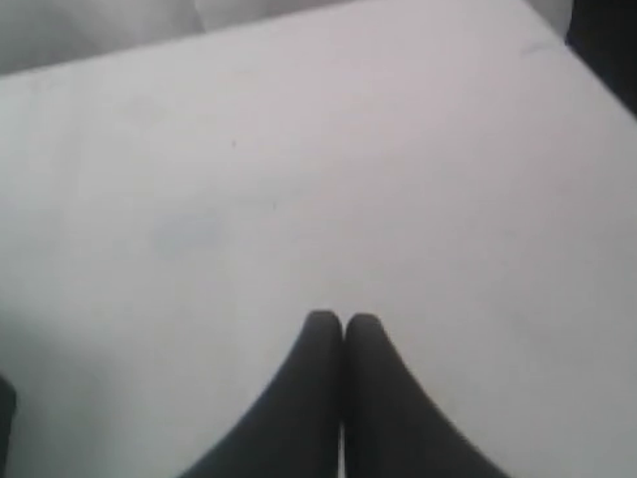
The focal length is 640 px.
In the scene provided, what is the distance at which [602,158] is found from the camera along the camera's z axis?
1.350 ft

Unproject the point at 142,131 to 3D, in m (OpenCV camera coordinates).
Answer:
(-0.148, -0.091, 0.543)

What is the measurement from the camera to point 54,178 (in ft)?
1.710

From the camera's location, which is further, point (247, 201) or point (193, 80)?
point (193, 80)

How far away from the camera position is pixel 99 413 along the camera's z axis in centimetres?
35.8

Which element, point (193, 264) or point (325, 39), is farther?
point (325, 39)

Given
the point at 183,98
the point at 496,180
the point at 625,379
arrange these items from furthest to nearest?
the point at 183,98, the point at 496,180, the point at 625,379

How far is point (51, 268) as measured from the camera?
1.470 feet

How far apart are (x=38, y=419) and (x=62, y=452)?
1.12 inches

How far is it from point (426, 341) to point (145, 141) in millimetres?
304

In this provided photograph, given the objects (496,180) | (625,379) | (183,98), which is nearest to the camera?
(625,379)

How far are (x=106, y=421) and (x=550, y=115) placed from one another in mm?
347

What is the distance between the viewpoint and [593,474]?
283 millimetres

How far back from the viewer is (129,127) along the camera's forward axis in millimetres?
550

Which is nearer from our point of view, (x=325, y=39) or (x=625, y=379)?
(x=625, y=379)

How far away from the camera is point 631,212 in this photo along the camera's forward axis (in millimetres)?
376

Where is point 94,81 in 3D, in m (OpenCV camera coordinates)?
(-0.214, -0.151, 0.616)

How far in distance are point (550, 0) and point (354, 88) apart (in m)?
0.285

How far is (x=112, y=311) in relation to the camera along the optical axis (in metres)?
0.407

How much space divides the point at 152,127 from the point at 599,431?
16.01 inches

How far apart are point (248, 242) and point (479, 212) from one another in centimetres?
15.0

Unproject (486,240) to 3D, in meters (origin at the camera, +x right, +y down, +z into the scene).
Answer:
(0.101, 0.001, 0.384)

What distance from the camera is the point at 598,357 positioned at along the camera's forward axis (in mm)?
319
